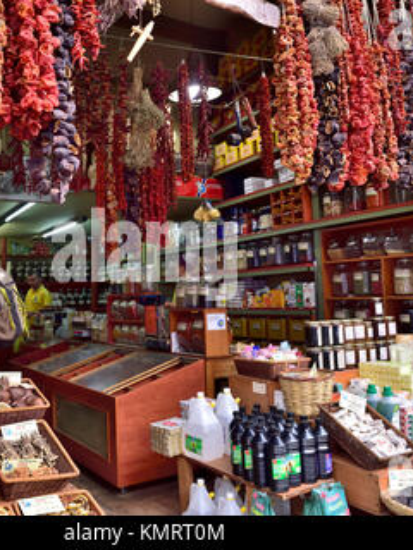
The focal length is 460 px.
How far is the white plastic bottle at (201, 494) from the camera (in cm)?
262.5
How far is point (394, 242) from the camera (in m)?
4.699
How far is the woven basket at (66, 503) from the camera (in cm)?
175.3
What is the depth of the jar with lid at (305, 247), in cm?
566.4
